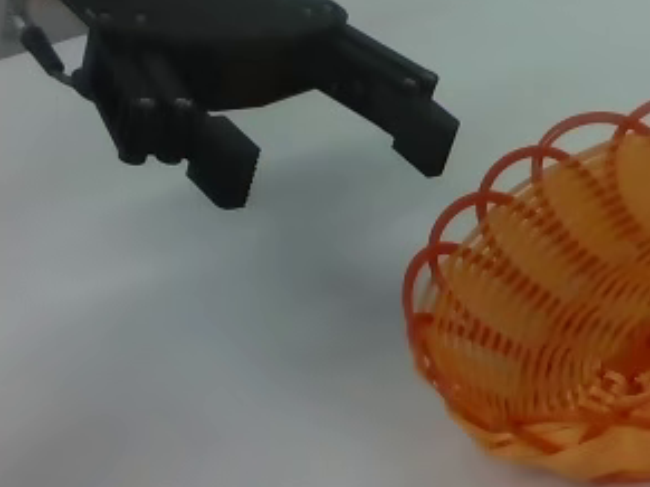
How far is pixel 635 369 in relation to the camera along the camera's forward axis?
0.397 meters

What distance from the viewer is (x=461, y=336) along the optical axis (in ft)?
1.317

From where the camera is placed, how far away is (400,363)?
459 millimetres

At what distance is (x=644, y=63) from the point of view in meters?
0.610

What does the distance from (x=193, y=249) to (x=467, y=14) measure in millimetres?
239

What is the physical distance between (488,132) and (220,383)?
0.184 meters

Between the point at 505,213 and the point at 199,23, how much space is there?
0.115 meters

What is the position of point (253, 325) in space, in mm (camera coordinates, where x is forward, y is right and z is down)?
(500, -26, 29)

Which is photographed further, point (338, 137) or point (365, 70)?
point (338, 137)

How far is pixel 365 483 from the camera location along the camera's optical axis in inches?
16.00

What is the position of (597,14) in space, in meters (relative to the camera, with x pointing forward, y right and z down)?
(0.674, 0.138, -0.116)

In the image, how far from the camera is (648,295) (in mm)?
425

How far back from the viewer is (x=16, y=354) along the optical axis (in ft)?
1.717

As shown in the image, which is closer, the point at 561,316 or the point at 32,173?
the point at 561,316

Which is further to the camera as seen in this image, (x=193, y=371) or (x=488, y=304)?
(x=193, y=371)

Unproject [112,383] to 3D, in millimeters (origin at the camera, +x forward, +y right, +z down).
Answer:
(488, -73, 48)

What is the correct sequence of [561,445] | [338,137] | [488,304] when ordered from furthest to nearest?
[338,137]
[488,304]
[561,445]

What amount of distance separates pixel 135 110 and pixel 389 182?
0.187m

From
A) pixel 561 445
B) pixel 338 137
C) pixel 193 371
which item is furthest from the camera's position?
pixel 338 137

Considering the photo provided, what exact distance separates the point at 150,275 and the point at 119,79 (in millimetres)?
151

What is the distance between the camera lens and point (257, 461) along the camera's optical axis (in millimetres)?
429

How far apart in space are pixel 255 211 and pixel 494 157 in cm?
10.4

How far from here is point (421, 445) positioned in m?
0.415
